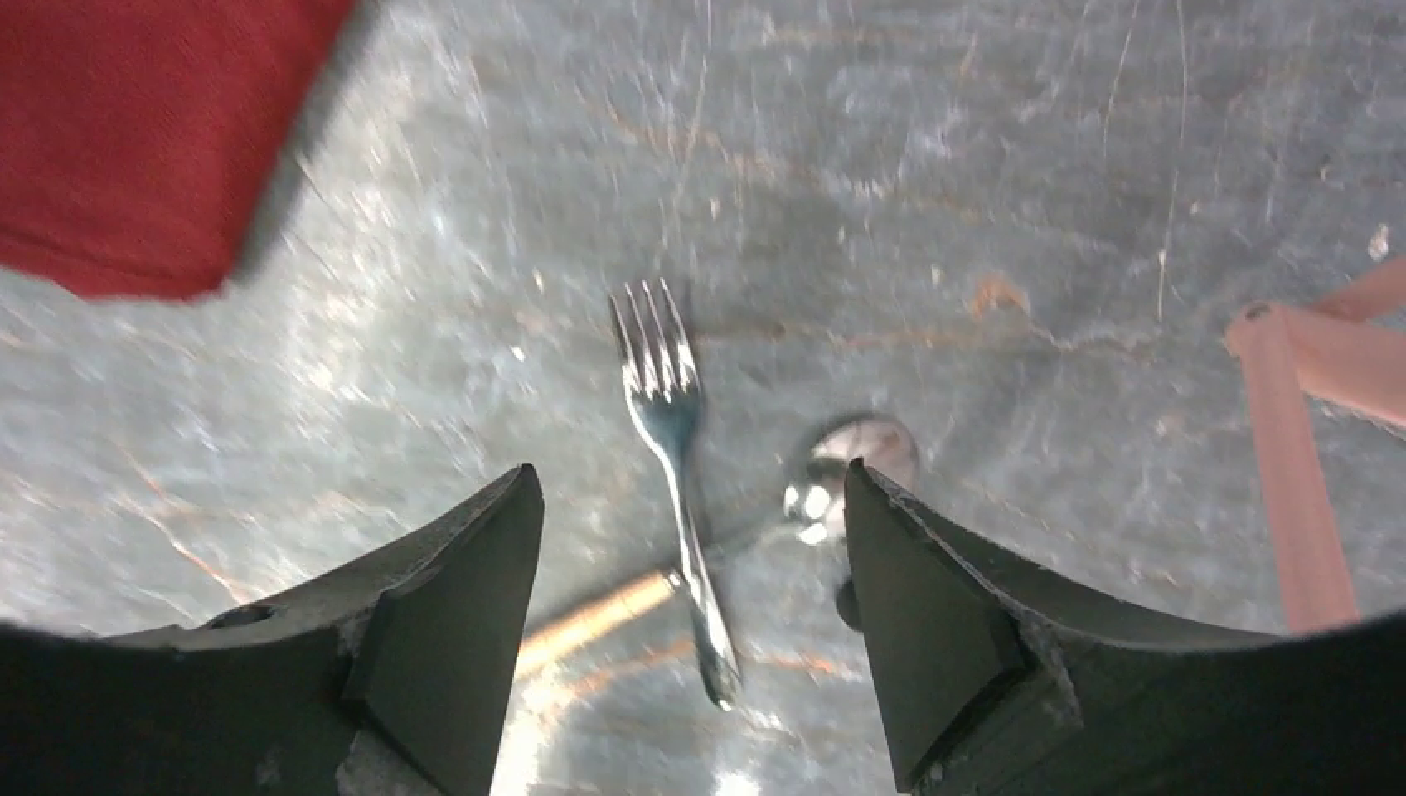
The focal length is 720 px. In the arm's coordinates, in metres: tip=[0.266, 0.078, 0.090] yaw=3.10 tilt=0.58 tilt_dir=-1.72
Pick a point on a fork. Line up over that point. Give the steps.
Fork: at (652, 335)
Where the gripper would land: (676, 371)
Gap right in the picture ≈ -0.007 m
Gap up in the picture ≈ 0.012 m
Picture right, in the arm's axes = (cos(yaw), sin(yaw)) = (cos(3.10), sin(3.10)) = (-0.999, 0.042)
Picture up, in the arm's axes = (-sin(yaw), cos(yaw)) = (-0.042, -0.999)
Move = gap right × picture right + gap up × picture up = -0.007 × (-0.999, 0.042) + 0.012 × (-0.042, -0.999) = (0.006, -0.012) m
Target = tip + move = (0.266, 0.078) + (0.006, -0.012) = (0.272, 0.066) m
Distance to move = √(0.006² + (-0.012)²) = 0.013 m
Lined up already (within 0.02 m)? 0.013 < 0.02, so yes
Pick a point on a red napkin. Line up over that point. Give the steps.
Red napkin: at (153, 87)
Where the gripper would land: (676, 371)
Gap right in the picture ≈ -0.135 m
Gap up in the picture ≈ 0.081 m
Picture right, in the arm's axes = (cos(yaw), sin(yaw)) = (cos(3.10), sin(3.10)) = (-0.999, 0.042)
Picture up, in the arm's axes = (-sin(yaw), cos(yaw)) = (-0.042, -0.999)
Move = gap right × picture right + gap up × picture up = -0.135 × (-0.999, 0.042) + 0.081 × (-0.042, -0.999) = (0.131, -0.087) m
Target = tip + move = (0.266, 0.078) + (0.131, -0.087) = (0.397, -0.009) m
Distance to move = √(0.131² + (-0.087)²) = 0.157 m
Lined up already (within 0.02 m)? 0.157 ≥ 0.02, so no
